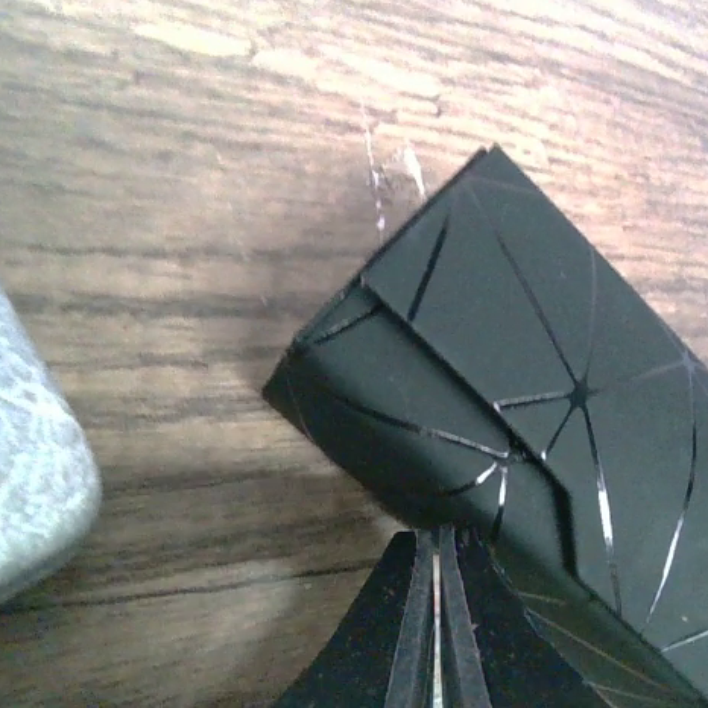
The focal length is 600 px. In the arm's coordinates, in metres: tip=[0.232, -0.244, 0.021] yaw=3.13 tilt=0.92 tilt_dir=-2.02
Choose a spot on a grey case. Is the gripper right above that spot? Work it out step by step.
Grey case: pixel (20, 479)
Going straight down, the gripper lands at: (400, 567)
Gap right in the picture ~ -0.056 m
Gap up in the picture ~ 0.006 m
Picture right, in the arm's axes = (cos(yaw), sin(yaw)) = (cos(3.13), sin(3.13)) = (-1.000, 0.012)
Picture up, in the arm's axes = (-sin(yaw), cos(yaw)) = (-0.012, -1.000)
Move = gap right * picture right + gap up * picture up = -0.056 * (-1.000, 0.012) + 0.006 * (-0.012, -1.000) = (0.056, -0.007) m
Target = tip + move = (0.232, -0.244) + (0.056, -0.007) = (0.288, -0.251) m
Length of the move = sqrt(0.056**2 + (-0.007)**2) = 0.056 m
Lined up (within 0.02 m)? 0.056 >= 0.02, so no
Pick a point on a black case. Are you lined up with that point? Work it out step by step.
Black case: pixel (489, 377)
Going straight down, the gripper lands at: (400, 567)
Gap right in the picture ~ -0.003 m
Gap up in the picture ~ 0.025 m
Picture right, in the arm's axes = (cos(yaw), sin(yaw)) = (cos(3.13), sin(3.13)) = (-1.000, 0.012)
Picture up, in the arm's axes = (-sin(yaw), cos(yaw)) = (-0.012, -1.000)
Move = gap right * picture right + gap up * picture up = -0.003 * (-1.000, 0.012) + 0.025 * (-0.012, -1.000) = (0.003, -0.025) m
Target = tip + move = (0.232, -0.244) + (0.003, -0.025) = (0.235, -0.269) m
Length of the move = sqrt(0.003**2 + (-0.025)**2) = 0.025 m
Lined up (within 0.02 m)? 0.025 >= 0.02, so no
